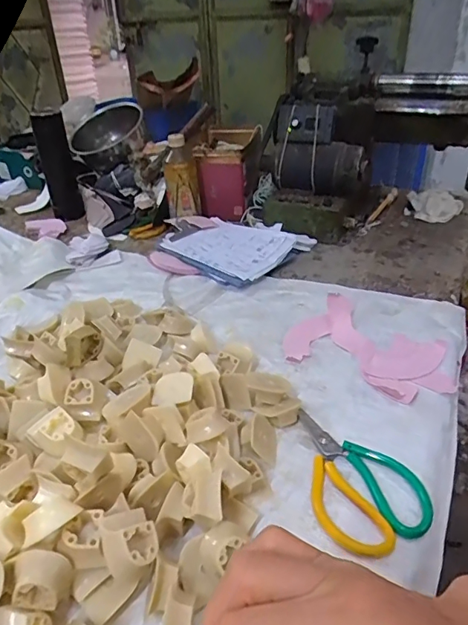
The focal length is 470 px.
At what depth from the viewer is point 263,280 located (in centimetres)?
77.9

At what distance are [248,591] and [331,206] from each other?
2.503ft

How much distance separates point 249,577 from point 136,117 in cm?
107.7

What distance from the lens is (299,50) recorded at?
2.21 m

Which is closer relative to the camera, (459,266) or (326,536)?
(326,536)

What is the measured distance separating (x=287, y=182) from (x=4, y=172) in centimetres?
81.2

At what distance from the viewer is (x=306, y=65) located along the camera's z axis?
7.389ft

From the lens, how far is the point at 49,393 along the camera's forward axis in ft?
1.68

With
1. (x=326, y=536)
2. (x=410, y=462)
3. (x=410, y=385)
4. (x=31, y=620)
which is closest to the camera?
(x=31, y=620)

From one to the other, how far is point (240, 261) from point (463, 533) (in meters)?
0.88

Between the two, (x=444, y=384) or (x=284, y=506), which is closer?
(x=284, y=506)

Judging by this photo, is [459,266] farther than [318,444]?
Yes

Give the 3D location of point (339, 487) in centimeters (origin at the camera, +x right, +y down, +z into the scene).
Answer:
(10.0, 16.6, 44.4)

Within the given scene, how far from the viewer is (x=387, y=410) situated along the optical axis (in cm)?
52.2

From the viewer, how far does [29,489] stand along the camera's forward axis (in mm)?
433

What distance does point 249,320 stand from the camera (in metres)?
0.67

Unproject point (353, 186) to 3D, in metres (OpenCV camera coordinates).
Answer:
(0.213, -0.226, 0.841)

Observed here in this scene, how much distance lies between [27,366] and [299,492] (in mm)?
339

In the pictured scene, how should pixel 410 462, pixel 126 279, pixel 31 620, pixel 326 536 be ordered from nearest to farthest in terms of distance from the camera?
1. pixel 31 620
2. pixel 326 536
3. pixel 410 462
4. pixel 126 279

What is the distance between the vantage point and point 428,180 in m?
2.35

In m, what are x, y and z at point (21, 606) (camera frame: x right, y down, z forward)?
(-0.152, 0.210, 0.337)

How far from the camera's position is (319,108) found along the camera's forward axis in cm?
82.3

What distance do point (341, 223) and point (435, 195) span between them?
23.2 cm
